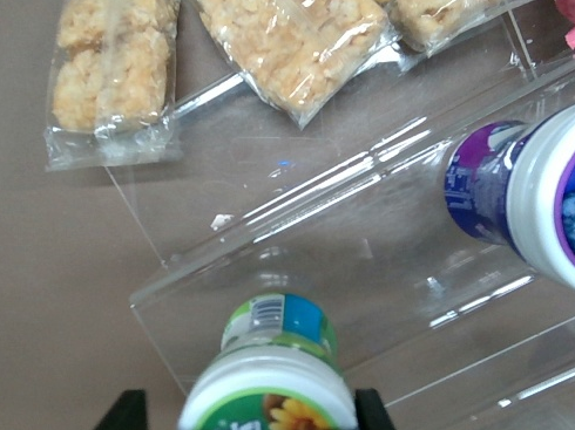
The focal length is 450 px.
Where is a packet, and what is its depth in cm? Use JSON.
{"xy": [110, 93], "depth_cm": 23.4}
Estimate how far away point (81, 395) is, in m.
0.316
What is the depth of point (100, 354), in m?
0.311
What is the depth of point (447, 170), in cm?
18.9
